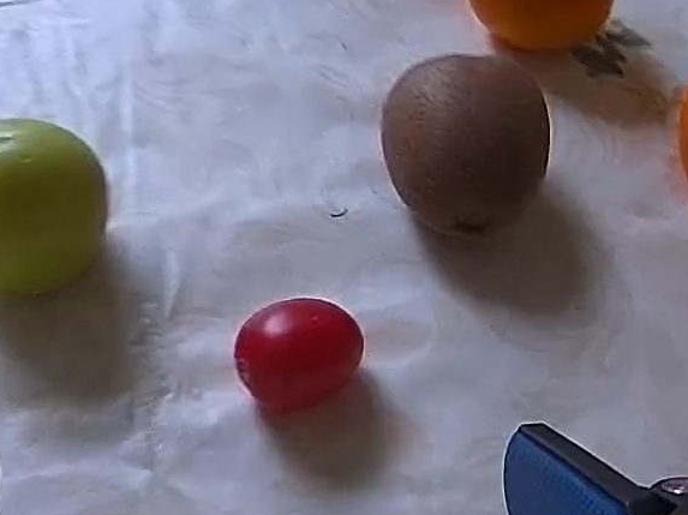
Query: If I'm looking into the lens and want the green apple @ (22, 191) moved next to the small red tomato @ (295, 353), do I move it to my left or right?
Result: left
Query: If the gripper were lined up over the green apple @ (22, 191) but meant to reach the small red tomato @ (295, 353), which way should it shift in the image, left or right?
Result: right
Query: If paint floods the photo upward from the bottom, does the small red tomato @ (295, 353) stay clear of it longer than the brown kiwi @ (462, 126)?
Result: no
